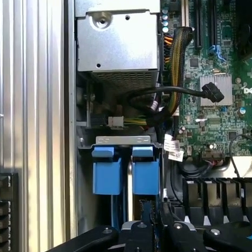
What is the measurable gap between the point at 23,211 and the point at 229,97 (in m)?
0.361

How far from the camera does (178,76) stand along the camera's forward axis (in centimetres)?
22.7

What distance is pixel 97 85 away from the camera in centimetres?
19.8

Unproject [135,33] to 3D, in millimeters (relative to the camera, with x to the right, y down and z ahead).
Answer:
(8, -71, 163)

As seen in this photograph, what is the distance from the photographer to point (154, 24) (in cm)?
16.2

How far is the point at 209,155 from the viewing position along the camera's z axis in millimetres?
292

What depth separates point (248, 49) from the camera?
0.811 feet

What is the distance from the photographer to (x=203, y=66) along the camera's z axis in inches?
11.82

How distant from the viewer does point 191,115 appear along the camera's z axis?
300 millimetres

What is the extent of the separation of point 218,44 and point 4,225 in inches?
16.06

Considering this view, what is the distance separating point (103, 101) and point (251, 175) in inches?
9.73

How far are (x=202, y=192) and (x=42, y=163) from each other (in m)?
0.250

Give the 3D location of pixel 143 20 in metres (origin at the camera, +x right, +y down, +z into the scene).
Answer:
(0.014, -0.082, 0.163)

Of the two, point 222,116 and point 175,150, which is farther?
point 222,116

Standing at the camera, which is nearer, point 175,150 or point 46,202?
point 175,150

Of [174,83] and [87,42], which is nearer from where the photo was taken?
[87,42]

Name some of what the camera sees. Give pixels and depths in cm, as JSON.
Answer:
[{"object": "disk", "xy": [145, 177], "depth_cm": 16.9}]

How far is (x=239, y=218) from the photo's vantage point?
21.4 cm
